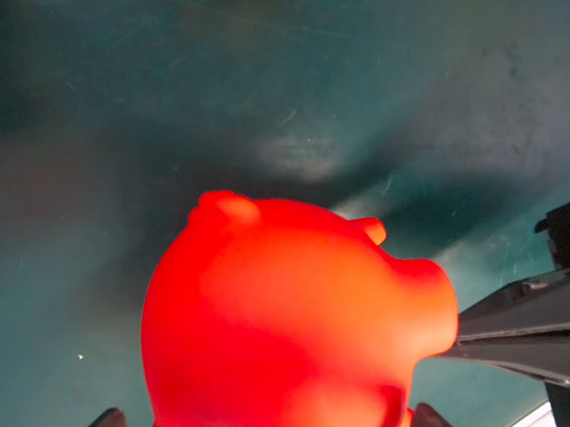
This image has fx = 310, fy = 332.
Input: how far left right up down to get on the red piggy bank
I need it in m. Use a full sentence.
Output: For a straight-on approach to the red piggy bank, shift the end effector 0.008 meters right and 0.018 meters up.
